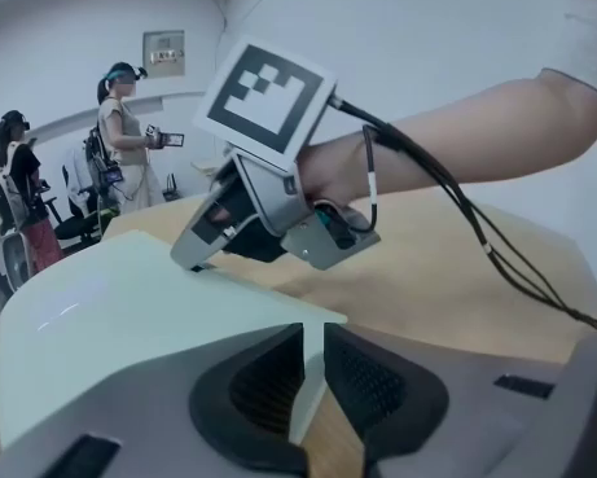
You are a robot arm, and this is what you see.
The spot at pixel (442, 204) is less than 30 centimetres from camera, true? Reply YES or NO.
NO.

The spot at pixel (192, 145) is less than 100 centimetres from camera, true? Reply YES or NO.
NO.

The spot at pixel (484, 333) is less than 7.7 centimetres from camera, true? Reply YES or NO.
NO.

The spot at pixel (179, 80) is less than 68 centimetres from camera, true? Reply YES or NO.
NO.

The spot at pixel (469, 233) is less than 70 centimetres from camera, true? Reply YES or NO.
YES.

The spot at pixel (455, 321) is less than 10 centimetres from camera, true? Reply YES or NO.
NO.

